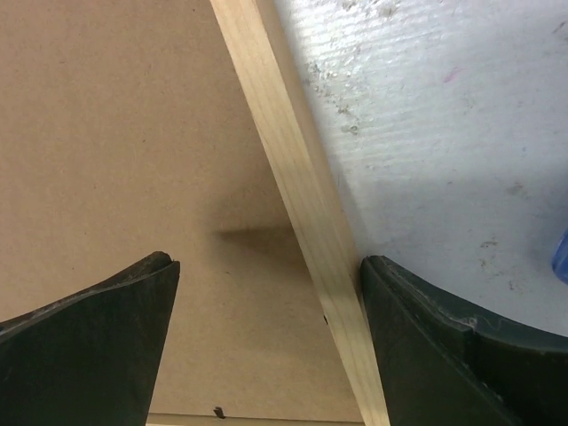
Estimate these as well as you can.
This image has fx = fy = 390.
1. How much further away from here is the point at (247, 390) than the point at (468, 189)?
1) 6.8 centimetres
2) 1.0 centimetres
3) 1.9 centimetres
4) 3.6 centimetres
1) 6.8 centimetres
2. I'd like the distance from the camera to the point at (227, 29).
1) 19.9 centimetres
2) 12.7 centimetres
2) 12.7 centimetres
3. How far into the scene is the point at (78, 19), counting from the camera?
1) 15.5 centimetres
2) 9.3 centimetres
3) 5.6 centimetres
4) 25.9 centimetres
1) 15.5 centimetres
